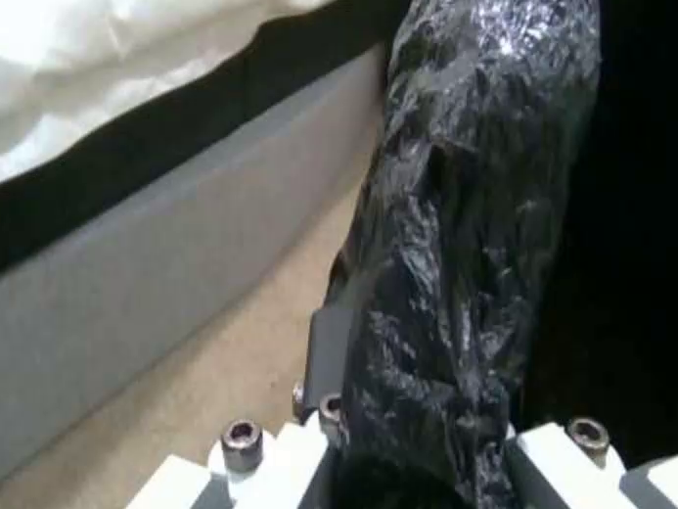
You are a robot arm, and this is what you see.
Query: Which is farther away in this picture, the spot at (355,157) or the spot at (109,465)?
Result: the spot at (355,157)
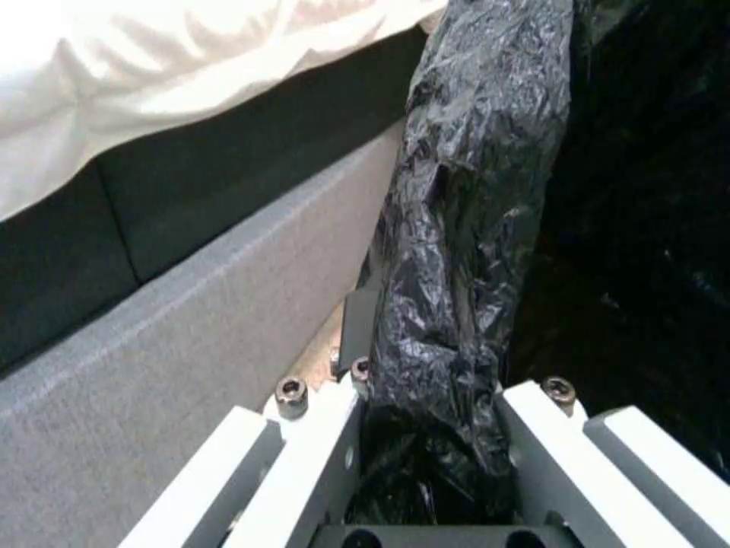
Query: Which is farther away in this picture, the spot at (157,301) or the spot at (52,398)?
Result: the spot at (157,301)
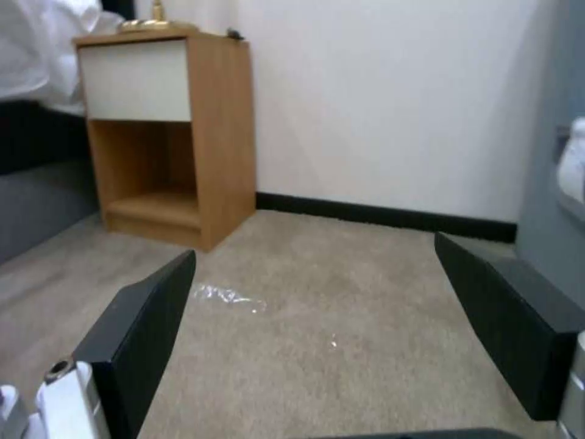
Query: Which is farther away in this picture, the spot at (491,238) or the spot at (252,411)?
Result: the spot at (491,238)
